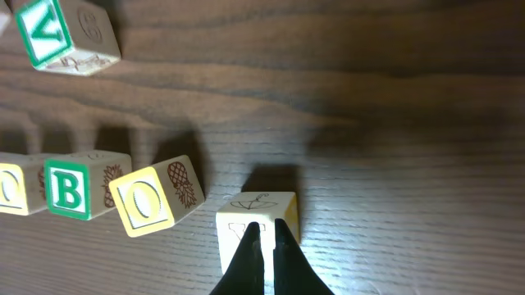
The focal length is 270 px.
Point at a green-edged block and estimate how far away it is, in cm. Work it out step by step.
Position in the image: (66, 174)
Endpoints: (65, 161), (69, 217)
Size in the image = √((69 - 65)² + (217 - 161)²) = 56 px
Real size ≈ 3.0 cm
Depth = focal length × real size / size in the image = 270 × 3.0 / 56 = 14.5 cm
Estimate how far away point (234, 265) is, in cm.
6.6
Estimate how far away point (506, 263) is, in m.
0.112
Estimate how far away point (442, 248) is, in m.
0.118
